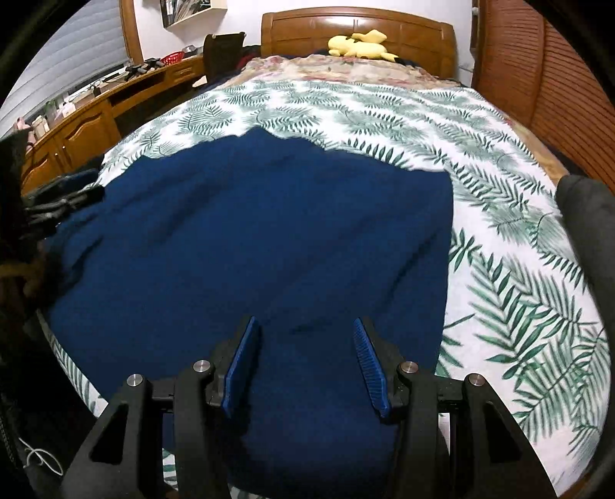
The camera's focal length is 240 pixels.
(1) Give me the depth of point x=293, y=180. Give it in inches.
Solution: ~8.8 in
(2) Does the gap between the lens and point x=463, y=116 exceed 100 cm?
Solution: no
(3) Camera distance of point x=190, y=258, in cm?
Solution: ~17.6 cm
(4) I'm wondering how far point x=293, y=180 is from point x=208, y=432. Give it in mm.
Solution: ~218 mm
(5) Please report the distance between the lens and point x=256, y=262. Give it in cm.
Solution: ~17.0 cm
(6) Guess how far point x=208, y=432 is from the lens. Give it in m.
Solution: ~0.047 m
